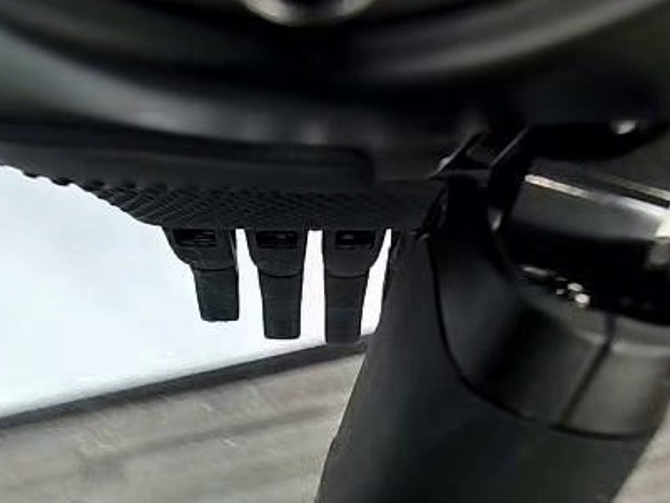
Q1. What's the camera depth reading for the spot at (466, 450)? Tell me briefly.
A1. Somewhere near 0.052 metres.

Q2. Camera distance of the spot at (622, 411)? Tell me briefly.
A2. It's roughly 0.046 metres from the lens.

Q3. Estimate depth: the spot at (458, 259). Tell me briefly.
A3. It's 0.050 metres away.

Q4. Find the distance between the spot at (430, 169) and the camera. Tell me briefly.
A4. Roughly 0.050 metres.

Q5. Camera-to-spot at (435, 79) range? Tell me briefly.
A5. 0.042 metres.

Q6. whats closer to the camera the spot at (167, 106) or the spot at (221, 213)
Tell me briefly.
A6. The nearer one is the spot at (167, 106).

